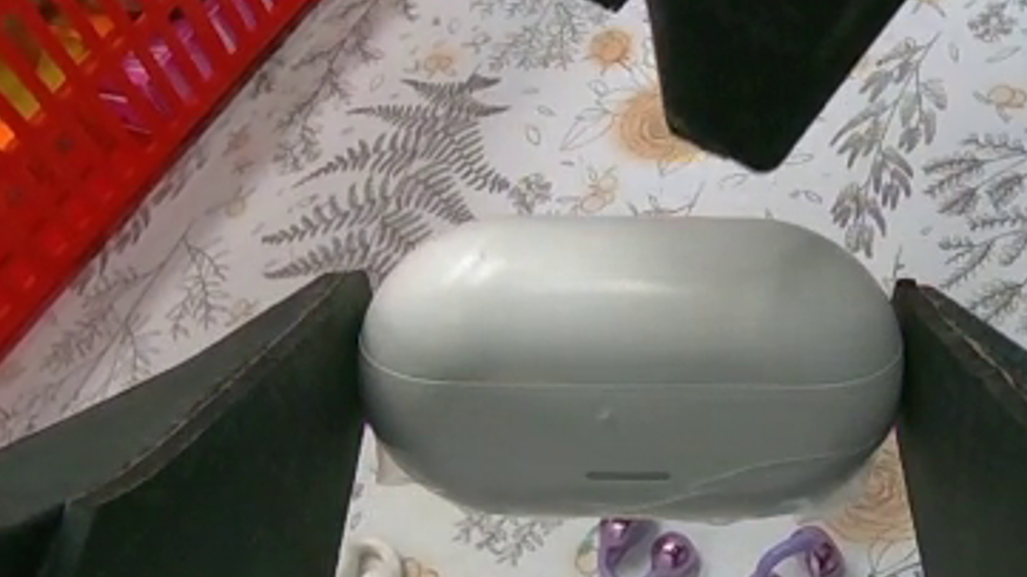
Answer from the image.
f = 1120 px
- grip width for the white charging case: 3.5 cm.
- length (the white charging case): 6.3 cm.
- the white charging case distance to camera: 12.7 cm.
